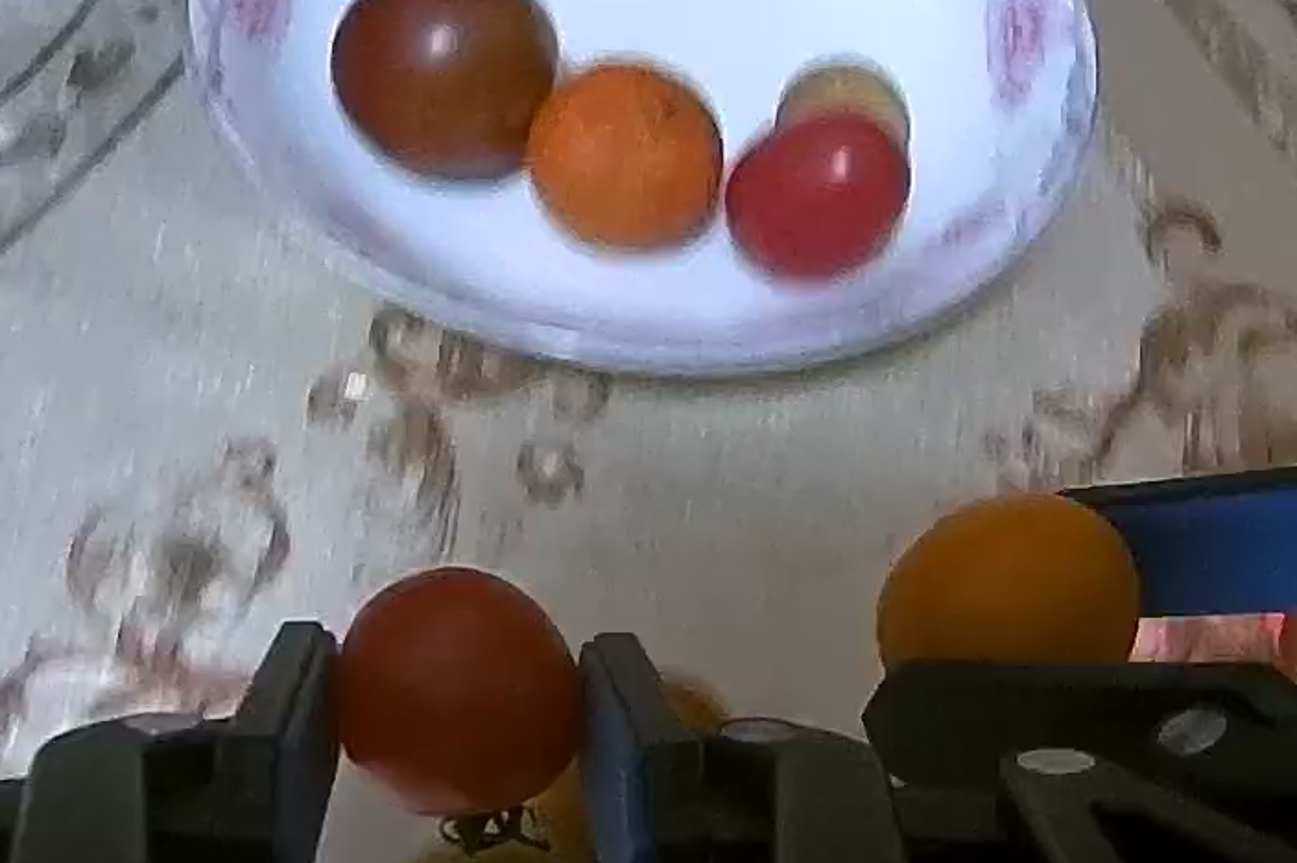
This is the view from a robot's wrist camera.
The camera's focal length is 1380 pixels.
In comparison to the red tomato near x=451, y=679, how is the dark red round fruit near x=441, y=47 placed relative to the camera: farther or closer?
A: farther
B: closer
A

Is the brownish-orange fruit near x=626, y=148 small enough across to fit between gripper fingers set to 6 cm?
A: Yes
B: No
A

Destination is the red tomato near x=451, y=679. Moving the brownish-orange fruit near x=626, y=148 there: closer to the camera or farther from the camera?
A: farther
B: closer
B

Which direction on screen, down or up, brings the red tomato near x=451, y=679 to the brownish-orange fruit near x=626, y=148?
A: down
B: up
B

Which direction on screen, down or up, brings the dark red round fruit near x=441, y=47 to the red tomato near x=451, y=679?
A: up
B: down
B

